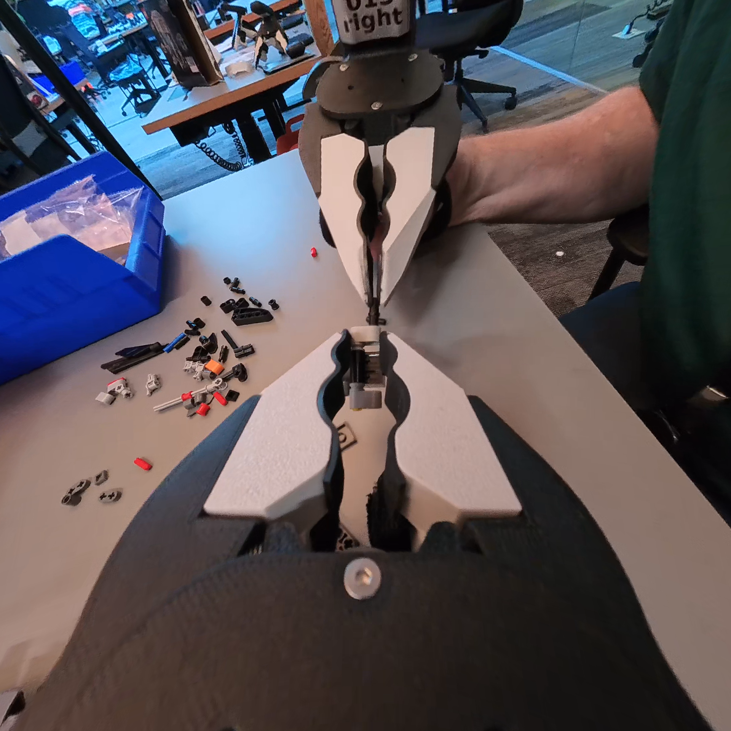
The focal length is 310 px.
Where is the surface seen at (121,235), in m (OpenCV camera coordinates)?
(-0.294, -0.156, 0.369)

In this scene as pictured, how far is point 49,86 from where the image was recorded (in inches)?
92.25

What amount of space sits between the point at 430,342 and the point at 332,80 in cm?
17.3

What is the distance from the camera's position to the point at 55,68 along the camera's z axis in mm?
949

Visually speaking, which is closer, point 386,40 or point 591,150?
point 386,40

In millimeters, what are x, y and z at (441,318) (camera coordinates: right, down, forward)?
(59, -36, 238)

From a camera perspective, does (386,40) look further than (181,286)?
No

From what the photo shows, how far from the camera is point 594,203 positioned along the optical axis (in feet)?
0.954

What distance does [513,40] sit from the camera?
257.3 cm

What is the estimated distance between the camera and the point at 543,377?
0.193 meters

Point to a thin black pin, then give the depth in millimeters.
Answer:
[373,315], 150 millimeters

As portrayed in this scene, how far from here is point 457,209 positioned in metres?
0.276

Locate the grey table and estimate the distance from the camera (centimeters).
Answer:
(455, 356), 21.7 centimeters

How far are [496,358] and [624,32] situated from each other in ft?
11.276

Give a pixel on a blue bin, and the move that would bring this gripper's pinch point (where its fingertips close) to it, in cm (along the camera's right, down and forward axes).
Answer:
(79,284), offset (-26.0, -5.8, 12.7)

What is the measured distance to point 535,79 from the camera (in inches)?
82.26

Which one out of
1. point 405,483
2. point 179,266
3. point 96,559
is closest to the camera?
point 405,483

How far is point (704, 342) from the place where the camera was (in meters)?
0.171

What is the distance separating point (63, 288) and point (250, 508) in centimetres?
34.1

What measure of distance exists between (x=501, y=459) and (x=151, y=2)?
197.8 cm
